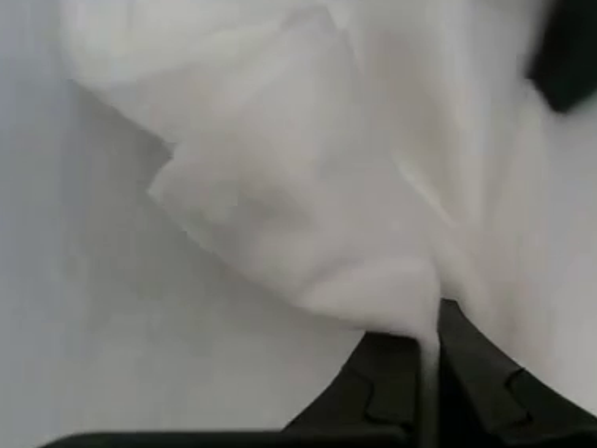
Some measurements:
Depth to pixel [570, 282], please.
about 15.2cm
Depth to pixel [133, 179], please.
about 14.3cm
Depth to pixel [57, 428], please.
about 14.6cm
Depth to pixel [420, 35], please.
about 14.4cm
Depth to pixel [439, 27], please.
about 14.3cm
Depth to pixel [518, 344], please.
about 14.7cm
